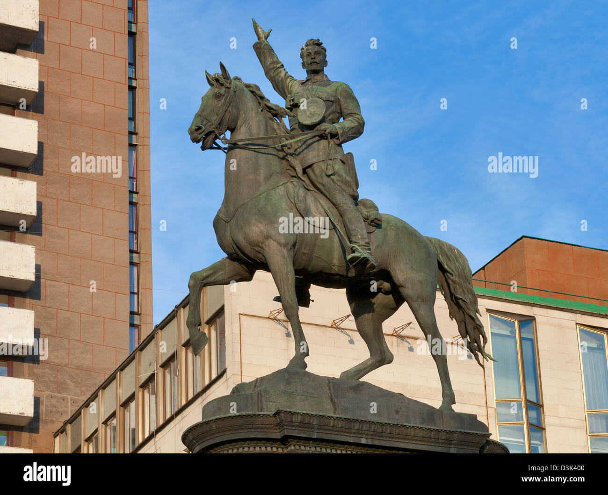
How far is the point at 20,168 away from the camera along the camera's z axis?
220 feet

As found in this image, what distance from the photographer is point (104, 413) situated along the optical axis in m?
55.2

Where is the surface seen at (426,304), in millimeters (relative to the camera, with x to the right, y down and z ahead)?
(1769, 829, 18016)

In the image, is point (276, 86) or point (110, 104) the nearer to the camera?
point (276, 86)

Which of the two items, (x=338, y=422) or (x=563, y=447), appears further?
(x=563, y=447)

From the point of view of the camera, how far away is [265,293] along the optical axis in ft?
153

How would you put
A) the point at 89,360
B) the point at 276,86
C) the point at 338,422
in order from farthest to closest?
1. the point at 89,360
2. the point at 276,86
3. the point at 338,422

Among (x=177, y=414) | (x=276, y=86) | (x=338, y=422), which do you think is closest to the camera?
(x=338, y=422)

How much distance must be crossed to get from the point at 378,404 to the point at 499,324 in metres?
36.1

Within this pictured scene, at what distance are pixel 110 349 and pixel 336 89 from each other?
50.3 m

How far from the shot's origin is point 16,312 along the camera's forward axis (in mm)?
60188

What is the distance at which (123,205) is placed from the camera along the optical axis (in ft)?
233

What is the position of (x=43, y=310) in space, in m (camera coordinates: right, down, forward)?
(-13.57, 3.29, 65.06)

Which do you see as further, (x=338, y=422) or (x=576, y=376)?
(x=576, y=376)

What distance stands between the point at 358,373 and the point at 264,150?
3425 mm

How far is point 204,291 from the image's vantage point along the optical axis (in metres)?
49.3

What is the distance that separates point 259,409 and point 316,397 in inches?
34.2

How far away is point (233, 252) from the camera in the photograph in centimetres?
1703

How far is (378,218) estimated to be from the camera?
17828mm

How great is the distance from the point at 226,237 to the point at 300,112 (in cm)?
219

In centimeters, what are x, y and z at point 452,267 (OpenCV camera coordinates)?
(223, 30, 1880)

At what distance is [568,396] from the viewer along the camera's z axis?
2066 inches
